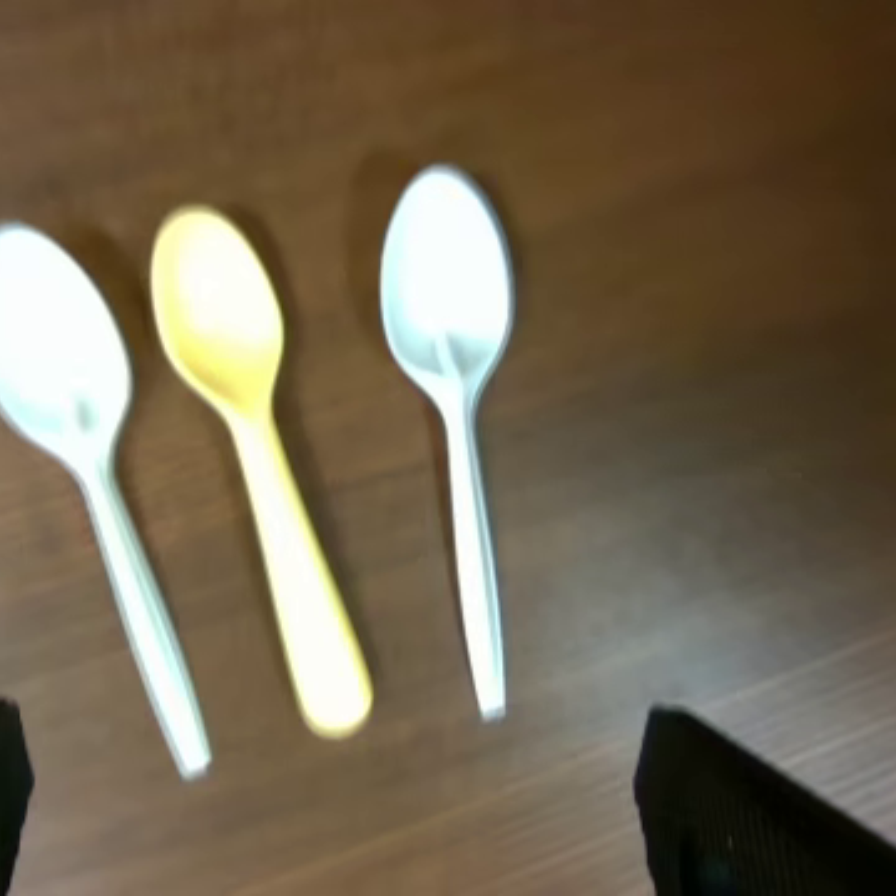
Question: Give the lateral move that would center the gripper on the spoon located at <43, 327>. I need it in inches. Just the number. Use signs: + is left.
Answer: 3.0

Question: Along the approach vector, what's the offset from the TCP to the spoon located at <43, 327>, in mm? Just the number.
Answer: 135

